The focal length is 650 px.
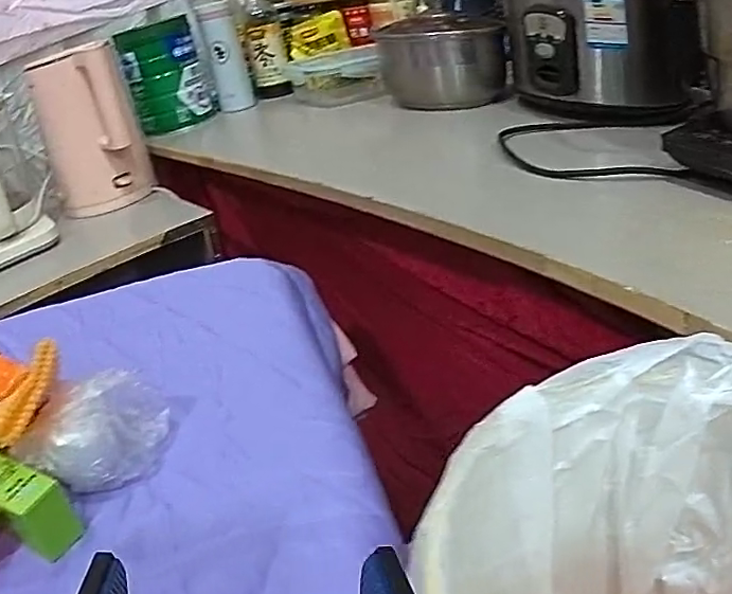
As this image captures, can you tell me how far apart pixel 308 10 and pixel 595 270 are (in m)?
0.862

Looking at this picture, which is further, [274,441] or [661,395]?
[274,441]

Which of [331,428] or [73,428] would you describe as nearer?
[73,428]

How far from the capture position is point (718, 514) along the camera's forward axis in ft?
1.121

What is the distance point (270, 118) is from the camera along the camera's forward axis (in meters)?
0.961

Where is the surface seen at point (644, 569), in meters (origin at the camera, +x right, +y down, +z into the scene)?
(0.189, 0.165, 0.375)

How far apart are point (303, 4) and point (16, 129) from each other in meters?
0.544

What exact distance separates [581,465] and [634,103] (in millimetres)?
524

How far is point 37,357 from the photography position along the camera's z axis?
32.2 cm

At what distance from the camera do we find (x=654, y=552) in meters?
0.368

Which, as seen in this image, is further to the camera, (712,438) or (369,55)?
(369,55)

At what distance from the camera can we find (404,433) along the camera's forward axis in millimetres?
858

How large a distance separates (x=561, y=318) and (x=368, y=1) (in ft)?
2.700

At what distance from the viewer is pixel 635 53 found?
0.679 metres

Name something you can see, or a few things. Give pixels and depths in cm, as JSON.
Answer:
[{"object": "white bag", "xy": [695, 524], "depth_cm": 35.3}]

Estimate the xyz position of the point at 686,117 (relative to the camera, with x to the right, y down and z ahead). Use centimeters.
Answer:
(41.0, -23.8, 74.2)

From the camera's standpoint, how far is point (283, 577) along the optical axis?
0.918 feet

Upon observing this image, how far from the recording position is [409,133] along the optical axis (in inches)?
30.41
